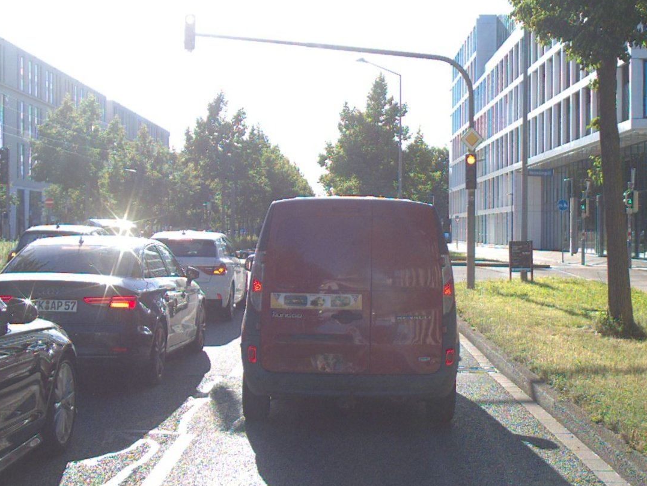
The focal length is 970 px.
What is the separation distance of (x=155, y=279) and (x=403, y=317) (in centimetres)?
331

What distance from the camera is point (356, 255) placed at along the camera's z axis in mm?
7464

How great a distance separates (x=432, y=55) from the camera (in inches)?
923

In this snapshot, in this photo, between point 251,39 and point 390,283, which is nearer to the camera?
point 390,283

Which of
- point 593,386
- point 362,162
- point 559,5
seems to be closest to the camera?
point 593,386

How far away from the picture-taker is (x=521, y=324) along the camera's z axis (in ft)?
46.1

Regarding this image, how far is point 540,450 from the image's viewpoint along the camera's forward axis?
276 inches

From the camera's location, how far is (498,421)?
316 inches

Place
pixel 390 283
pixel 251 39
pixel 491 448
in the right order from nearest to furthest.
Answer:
pixel 491 448 < pixel 390 283 < pixel 251 39

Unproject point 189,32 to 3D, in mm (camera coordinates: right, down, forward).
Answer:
(-3205, -4790, 23317)

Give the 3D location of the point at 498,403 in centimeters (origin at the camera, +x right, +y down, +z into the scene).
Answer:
(163, 143, 900)

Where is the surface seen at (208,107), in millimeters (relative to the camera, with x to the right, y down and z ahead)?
(-8216, -9179, 69454)

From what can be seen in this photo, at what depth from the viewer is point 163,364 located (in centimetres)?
975

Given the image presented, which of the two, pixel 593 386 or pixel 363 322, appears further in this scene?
pixel 593 386

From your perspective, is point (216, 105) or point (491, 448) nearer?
point (491, 448)

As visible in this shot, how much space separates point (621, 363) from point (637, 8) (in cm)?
536

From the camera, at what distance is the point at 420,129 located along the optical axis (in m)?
69.6

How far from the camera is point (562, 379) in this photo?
9.13m

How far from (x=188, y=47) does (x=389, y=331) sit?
17.1 m

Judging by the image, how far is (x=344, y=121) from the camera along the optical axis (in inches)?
2720

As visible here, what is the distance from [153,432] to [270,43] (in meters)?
17.2

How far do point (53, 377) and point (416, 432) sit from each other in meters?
2.76

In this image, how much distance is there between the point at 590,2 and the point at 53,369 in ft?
30.9
